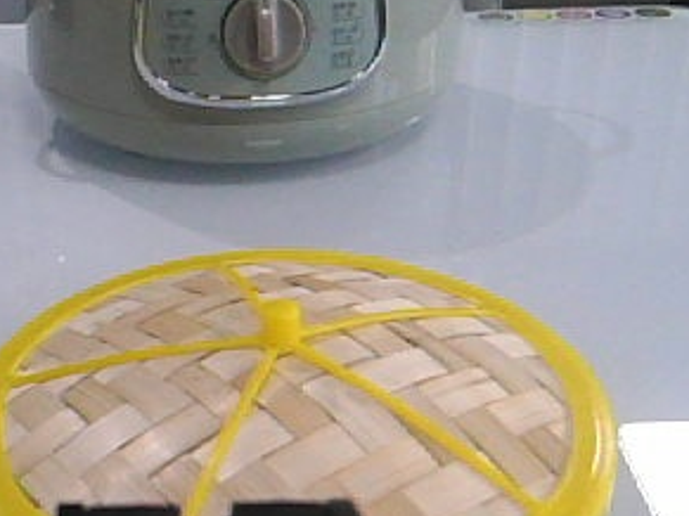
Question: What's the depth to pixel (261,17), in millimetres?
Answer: around 544 millimetres

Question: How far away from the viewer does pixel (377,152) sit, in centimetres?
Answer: around 64.8 centimetres

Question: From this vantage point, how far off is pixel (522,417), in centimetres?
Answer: around 38.7 centimetres

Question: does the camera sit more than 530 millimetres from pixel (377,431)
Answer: no

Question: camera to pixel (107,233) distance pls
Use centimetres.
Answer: around 55.2 centimetres

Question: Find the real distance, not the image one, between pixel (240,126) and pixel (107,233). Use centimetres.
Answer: around 8.5 centimetres

